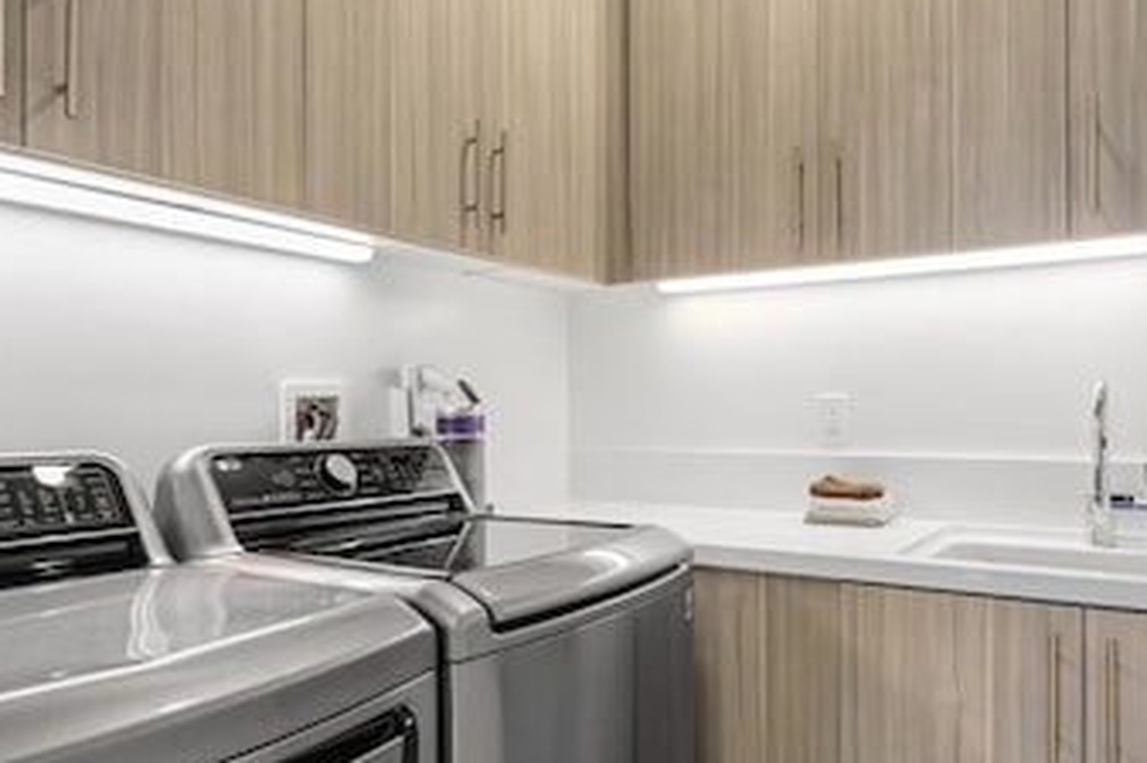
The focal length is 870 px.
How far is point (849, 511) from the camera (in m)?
1.98
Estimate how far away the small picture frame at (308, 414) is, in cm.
176.8
